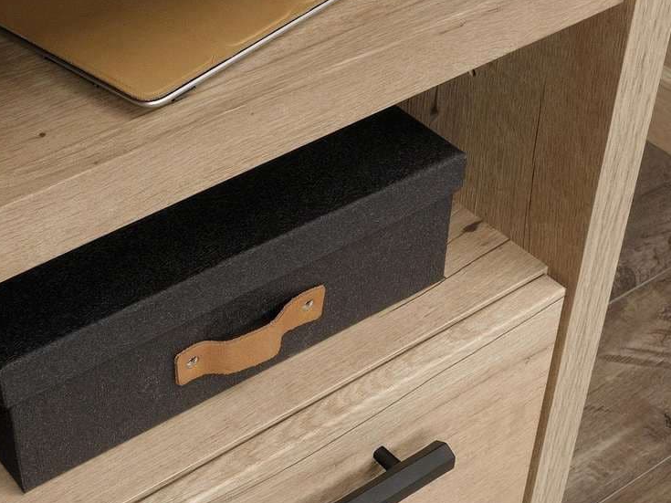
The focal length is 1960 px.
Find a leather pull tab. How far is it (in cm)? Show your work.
Pixel: (249, 341)
Edge pixels: (176, 380), (324, 301)
Size in pixels = sqrt((324 - 176)**2 + (380 - 301)**2) = 168 px
Actual size ~ 10.1 cm
Distance = focal length * actual size / size in pixels = 1960 * 10.1 / 168 = 117.8 cm
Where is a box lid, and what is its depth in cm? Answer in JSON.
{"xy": [195, 255], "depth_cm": 113.6}
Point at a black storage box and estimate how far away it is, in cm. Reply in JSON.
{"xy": [194, 291], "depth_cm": 112.6}
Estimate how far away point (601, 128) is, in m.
1.215
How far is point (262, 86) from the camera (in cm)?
102.8
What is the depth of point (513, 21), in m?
1.105
